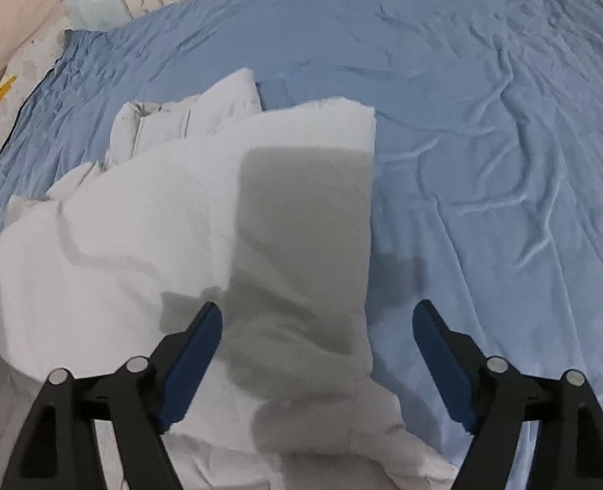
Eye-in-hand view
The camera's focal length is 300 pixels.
Prompt: Give a pixel on the blue sheet, and its distance along the optical axis in millimeters.
Response: (535, 144), 237 millimeters

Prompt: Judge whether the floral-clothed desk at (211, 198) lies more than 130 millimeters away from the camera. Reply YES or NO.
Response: not in this picture

